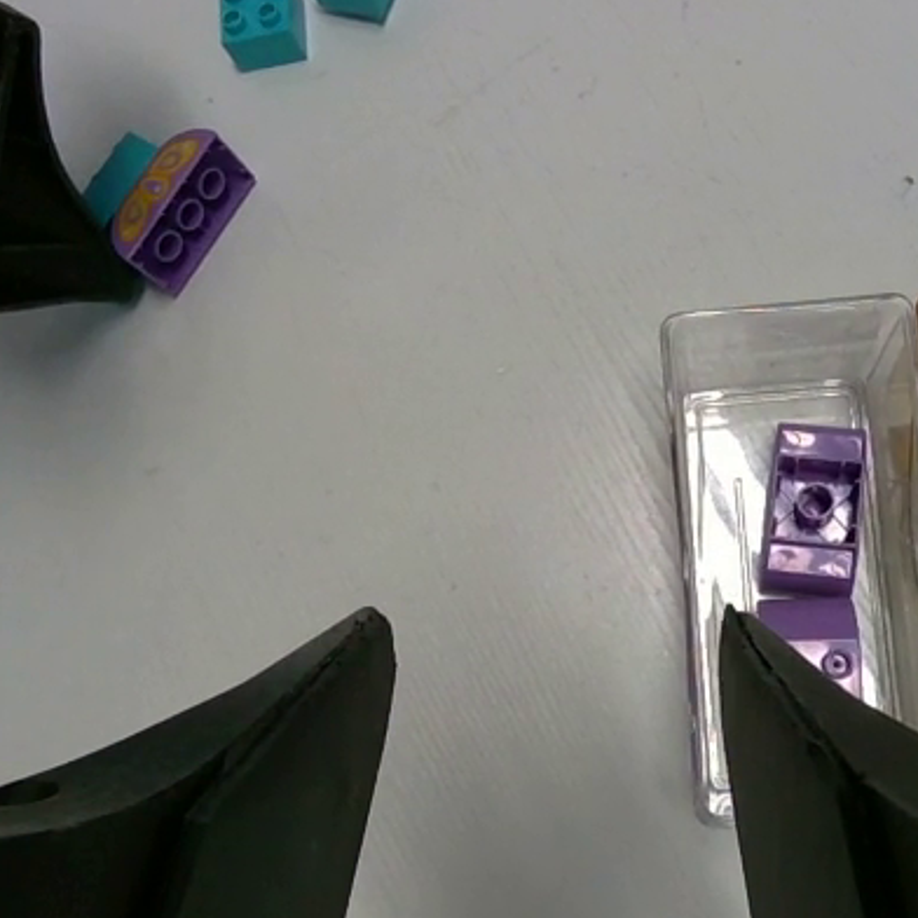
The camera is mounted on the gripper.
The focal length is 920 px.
Prompt: With the gripper at the image centre, which of its sides is less likely to bump the studs-up teal brick at pixel x=261, y=8, left or right? Return JSON.
Response: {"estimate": "right"}

Prompt: If the camera rolled a half turn around its lens axis, which side of the image would the purple plastic brick at pixel x=195, y=183 be on, left or right? Return JSON.
Response: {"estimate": "right"}

Prompt: If a level laser beam moves upward across the image from its bottom, which of the purple plastic brick at pixel x=195, y=183 or the studs-up teal brick at pixel x=261, y=8 does it cross first? Return JSON.
Response: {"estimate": "the purple plastic brick"}

